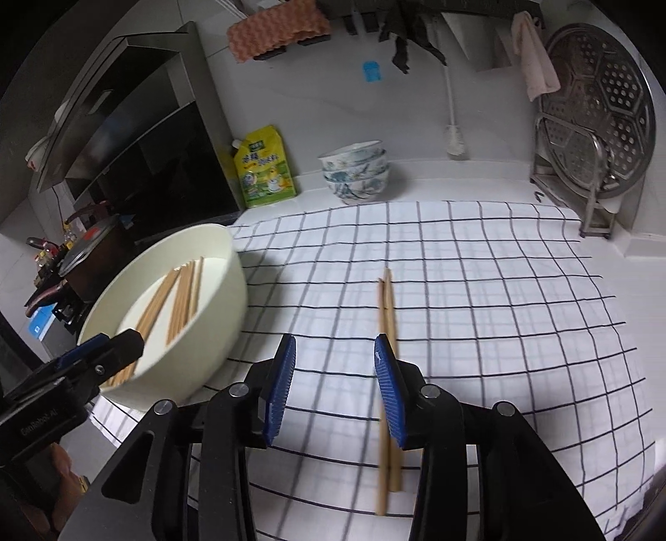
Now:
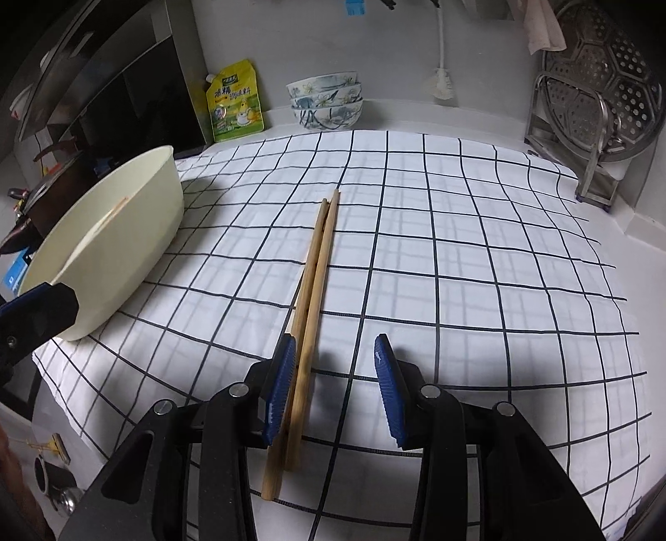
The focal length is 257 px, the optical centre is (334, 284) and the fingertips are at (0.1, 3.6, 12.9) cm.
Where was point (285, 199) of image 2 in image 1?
[343, 278]
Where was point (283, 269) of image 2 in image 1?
[360, 345]
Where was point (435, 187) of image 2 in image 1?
[465, 255]
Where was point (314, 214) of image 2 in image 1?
[374, 294]
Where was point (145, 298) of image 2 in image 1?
[230, 374]
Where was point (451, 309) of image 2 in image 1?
[489, 363]
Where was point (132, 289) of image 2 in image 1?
[217, 365]
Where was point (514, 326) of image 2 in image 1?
[535, 367]
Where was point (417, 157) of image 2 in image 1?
[445, 225]
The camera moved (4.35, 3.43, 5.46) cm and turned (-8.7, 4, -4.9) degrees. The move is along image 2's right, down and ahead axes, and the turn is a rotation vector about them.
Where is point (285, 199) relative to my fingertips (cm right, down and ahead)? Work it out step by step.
Same point in image 1: (343, 278)
Lens distortion: too large to triangulate
Estimated depth ≈ 25.4 cm
Right of the camera ≈ -5.1 cm
Down from the camera ≈ -8.8 cm
Offset = (right, down, depth) - fingertips = (-5.1, -8.8, 25.4) - (0.1, 3.6, 12.9) = (-5.2, -12.4, 12.5) cm
Between the fingers? no
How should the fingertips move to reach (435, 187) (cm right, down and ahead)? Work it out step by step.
Same point in image 1: (465, 255)
Lens distortion: too large to triangulate
Estimated depth ≈ 24.2 cm
Right of the camera ≈ 10.6 cm
Down from the camera ≈ -10.2 cm
Offset = (right, down, depth) - fingertips = (10.6, -10.2, 24.2) - (0.1, 3.6, 12.9) = (10.5, -13.8, 11.3) cm
Between the fingers? no
